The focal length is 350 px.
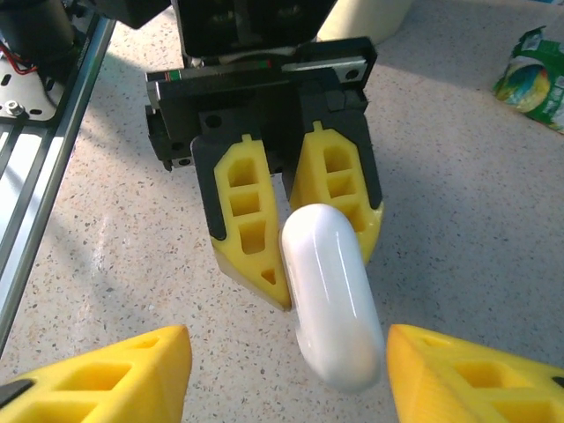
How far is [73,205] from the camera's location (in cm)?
30.0

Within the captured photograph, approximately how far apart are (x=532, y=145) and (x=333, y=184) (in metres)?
0.41

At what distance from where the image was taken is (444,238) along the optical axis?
0.34 metres

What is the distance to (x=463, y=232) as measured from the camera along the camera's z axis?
0.35m

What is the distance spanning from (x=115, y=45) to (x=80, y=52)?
40 mm

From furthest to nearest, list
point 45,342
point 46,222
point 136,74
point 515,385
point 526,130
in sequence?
point 526,130 → point 136,74 → point 46,222 → point 45,342 → point 515,385

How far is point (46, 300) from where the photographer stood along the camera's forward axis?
26.4 cm

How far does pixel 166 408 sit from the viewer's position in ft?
0.25

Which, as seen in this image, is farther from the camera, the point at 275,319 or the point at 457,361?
the point at 275,319

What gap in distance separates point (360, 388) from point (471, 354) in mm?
42

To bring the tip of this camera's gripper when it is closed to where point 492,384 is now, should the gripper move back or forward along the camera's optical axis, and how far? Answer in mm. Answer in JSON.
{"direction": "back", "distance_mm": 22}

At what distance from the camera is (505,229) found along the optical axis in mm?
356

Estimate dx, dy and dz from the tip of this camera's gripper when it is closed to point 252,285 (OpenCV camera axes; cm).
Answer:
(-1.2, -0.9, 3.0)

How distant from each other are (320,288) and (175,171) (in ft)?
0.85

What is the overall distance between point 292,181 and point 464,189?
28.2 centimetres

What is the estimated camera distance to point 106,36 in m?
0.39

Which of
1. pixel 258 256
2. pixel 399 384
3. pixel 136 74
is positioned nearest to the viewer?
pixel 399 384

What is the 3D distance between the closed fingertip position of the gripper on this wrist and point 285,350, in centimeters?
19.6

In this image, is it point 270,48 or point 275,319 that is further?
point 275,319

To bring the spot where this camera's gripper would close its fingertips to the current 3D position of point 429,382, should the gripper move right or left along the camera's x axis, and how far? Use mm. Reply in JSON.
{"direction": "right", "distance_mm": 28}

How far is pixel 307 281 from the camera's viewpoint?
0.11 meters

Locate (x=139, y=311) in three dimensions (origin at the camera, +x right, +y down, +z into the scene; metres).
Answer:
(-0.113, 0.076, 0.271)

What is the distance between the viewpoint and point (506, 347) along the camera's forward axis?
0.30m

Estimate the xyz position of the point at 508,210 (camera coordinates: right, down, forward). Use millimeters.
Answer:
(242, -5, 367)

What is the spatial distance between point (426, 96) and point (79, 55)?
1.303 ft

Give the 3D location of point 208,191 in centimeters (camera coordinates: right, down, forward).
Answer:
(-2.6, -0.8, 12.1)

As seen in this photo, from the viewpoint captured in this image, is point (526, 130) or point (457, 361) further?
point (526, 130)
